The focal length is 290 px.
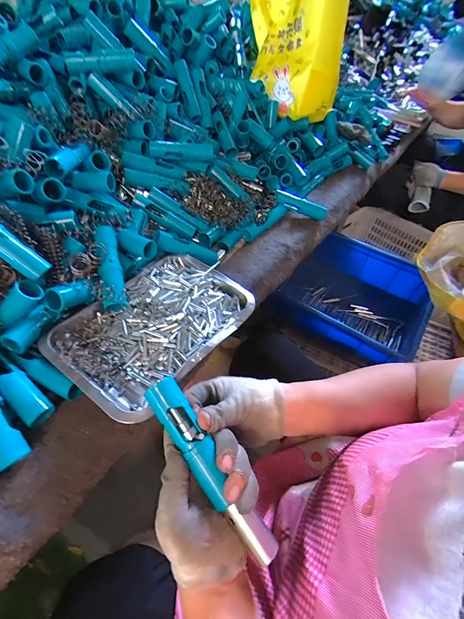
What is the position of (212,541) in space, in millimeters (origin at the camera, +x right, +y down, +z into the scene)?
(-16, 184, 232)

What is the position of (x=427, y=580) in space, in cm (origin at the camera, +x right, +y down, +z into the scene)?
(12.3, 17.1, 18.5)

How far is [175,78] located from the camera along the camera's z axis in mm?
647

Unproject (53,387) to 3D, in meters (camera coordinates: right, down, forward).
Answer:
(-0.202, 0.088, 0.332)

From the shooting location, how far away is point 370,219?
131.9cm

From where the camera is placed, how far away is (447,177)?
109.5 centimetres

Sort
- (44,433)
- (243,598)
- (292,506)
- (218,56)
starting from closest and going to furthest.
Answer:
1. (243,598)
2. (44,433)
3. (292,506)
4. (218,56)

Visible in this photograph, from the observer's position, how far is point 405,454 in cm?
23.4

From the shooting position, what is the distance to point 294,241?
0.594m

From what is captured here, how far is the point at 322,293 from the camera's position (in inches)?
36.52

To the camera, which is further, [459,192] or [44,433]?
[459,192]

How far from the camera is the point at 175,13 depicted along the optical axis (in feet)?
2.351

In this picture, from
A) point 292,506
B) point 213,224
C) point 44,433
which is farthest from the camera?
point 213,224

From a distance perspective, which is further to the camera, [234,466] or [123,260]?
[123,260]

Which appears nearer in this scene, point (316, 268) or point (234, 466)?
point (234, 466)

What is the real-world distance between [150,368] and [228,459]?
0.563 ft

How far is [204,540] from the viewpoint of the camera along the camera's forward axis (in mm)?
229

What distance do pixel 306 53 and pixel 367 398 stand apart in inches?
29.24

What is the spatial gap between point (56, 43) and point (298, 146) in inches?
21.66

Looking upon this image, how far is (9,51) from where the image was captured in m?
0.476

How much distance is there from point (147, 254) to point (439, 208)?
51.74 inches

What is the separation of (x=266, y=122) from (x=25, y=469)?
32.48 inches

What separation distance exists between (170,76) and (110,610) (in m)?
0.947
